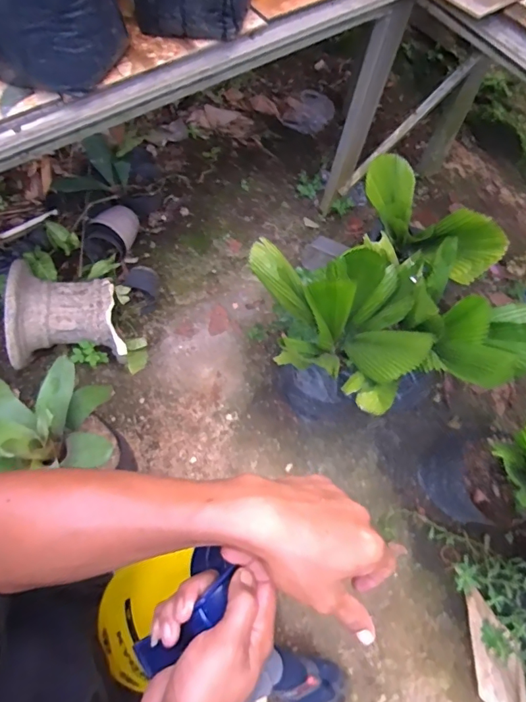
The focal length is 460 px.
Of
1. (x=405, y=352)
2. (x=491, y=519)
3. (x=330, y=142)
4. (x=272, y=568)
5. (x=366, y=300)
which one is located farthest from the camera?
(x=330, y=142)

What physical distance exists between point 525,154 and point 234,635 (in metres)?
1.912

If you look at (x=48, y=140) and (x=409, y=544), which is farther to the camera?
(x=409, y=544)

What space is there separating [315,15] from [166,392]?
1.024m

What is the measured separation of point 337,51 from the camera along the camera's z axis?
6.374 feet

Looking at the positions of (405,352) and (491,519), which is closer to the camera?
(405,352)

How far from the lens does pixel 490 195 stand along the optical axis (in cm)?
182.8

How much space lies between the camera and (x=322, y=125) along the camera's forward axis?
183.9 centimetres

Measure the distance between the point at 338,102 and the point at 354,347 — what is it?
1.403 m

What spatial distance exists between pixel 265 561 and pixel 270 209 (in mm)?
1452

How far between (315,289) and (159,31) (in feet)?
1.901

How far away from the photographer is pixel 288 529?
0.328 metres

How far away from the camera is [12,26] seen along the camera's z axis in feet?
1.879

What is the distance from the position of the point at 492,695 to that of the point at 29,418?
1.209 metres

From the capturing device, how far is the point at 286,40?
843mm

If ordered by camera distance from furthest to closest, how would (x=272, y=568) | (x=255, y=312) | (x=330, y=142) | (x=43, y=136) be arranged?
(x=330, y=142) > (x=255, y=312) > (x=43, y=136) > (x=272, y=568)

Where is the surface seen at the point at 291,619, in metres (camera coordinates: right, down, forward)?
(0.064, 0.639, 1.210)

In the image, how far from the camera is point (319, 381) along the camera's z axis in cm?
126.2

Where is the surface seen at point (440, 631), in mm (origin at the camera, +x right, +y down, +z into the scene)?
(424, 668, 1245)

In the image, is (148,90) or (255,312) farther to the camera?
(255,312)

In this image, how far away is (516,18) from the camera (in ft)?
2.678

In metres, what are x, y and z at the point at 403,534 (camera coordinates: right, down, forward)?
(0.363, 0.473, 1.311)

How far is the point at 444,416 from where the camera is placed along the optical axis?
143.8cm
